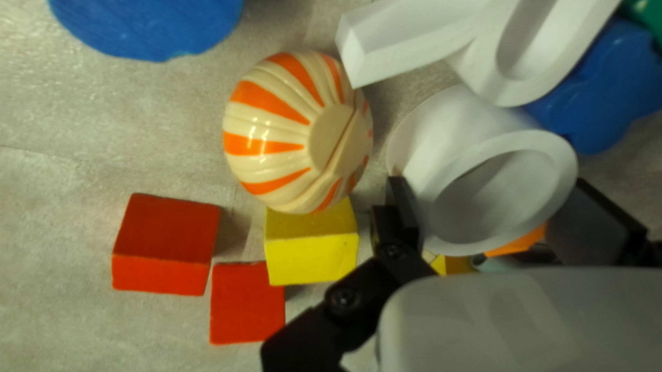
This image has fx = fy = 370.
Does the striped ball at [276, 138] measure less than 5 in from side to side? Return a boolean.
true

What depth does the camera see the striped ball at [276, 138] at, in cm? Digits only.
10.8

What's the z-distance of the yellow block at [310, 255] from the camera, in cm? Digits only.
16.0

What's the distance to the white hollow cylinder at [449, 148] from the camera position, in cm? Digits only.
12.7

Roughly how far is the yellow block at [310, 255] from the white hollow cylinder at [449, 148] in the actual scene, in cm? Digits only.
7.3

